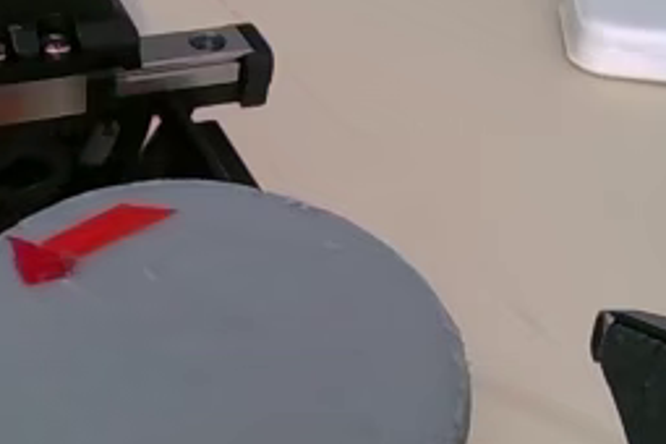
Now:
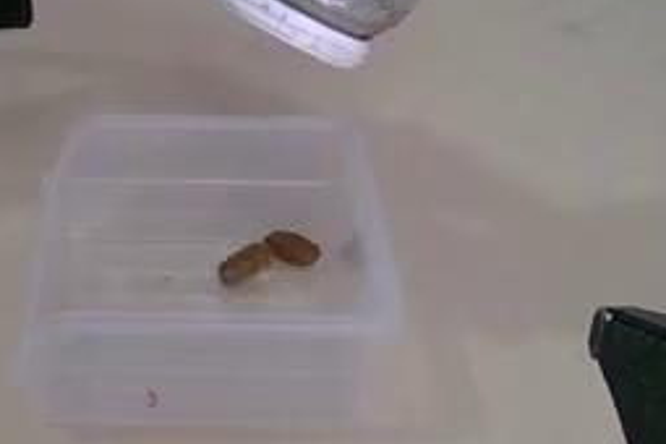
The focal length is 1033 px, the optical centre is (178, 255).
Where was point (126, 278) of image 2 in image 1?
out of view
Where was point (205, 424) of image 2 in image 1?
out of view
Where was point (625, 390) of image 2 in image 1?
on the gripper
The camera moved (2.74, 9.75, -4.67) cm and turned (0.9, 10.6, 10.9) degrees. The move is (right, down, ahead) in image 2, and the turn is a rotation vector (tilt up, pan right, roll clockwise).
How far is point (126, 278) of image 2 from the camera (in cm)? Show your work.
Match in image 1: out of view, so can't triangulate
Depth ~ 33.3 cm
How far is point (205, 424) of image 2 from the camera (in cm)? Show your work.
Match in image 1: out of view, so can't triangulate
Depth ~ 28.4 cm
